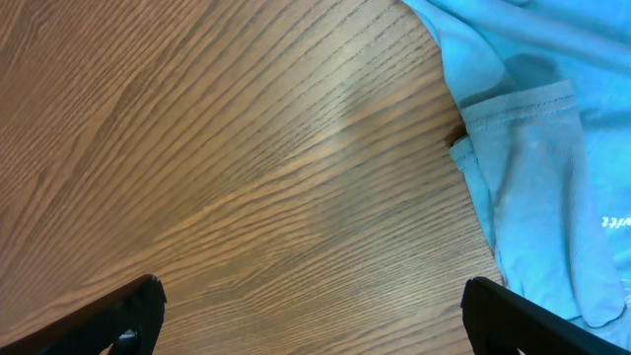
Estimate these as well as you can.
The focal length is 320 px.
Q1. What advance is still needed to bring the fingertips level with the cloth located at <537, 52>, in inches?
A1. 4.6 inches

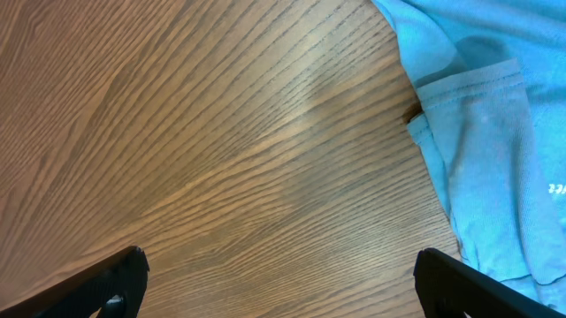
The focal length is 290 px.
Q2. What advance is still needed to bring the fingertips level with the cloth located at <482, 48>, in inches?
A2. 4.6 inches

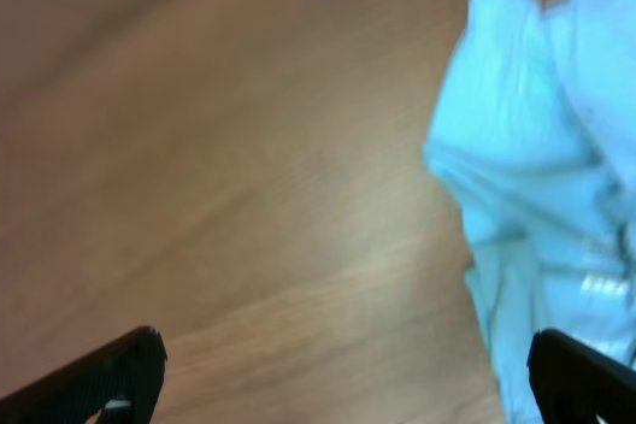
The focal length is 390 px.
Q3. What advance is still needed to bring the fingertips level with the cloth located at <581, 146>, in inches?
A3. 10.8 inches

